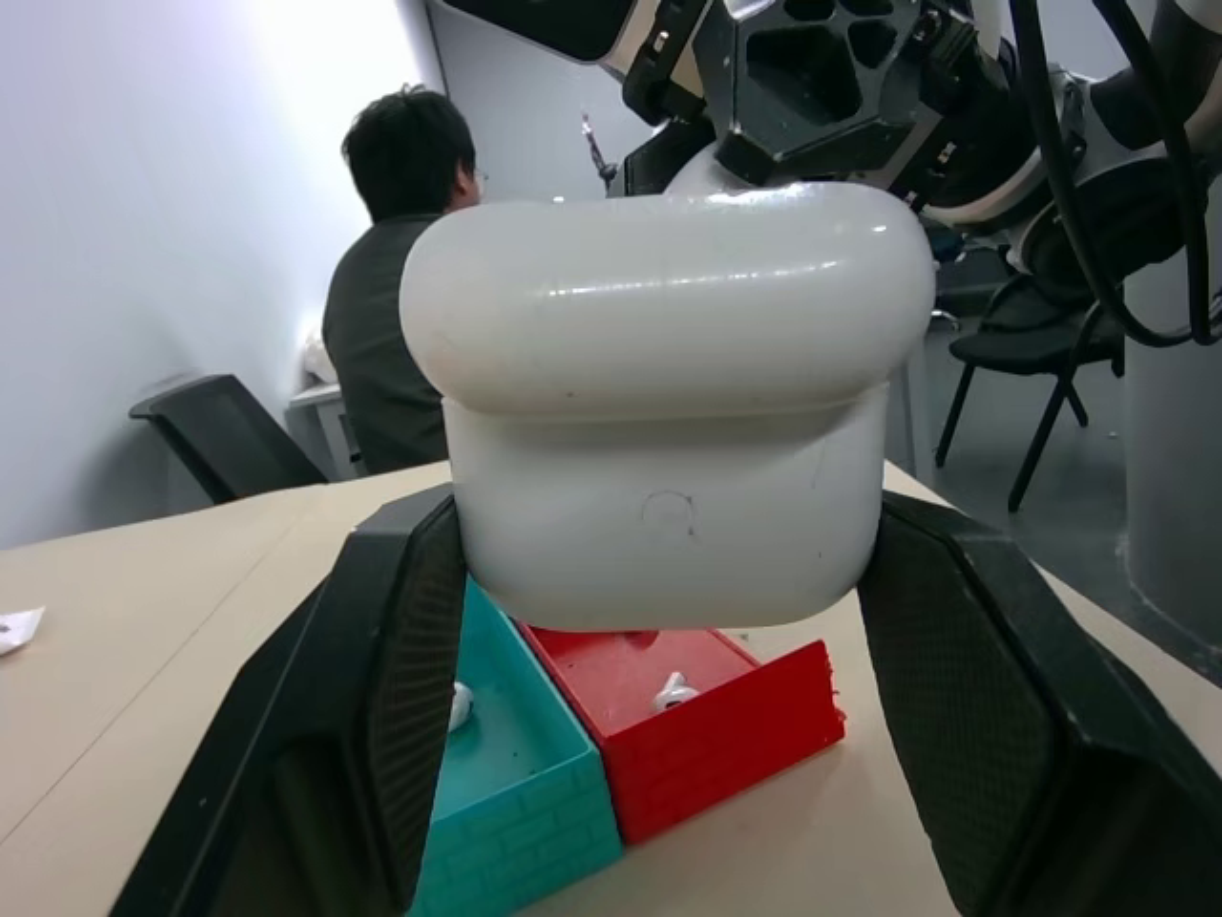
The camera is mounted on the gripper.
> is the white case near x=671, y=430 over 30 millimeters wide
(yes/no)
Yes
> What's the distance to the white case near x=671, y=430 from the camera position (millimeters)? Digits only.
82
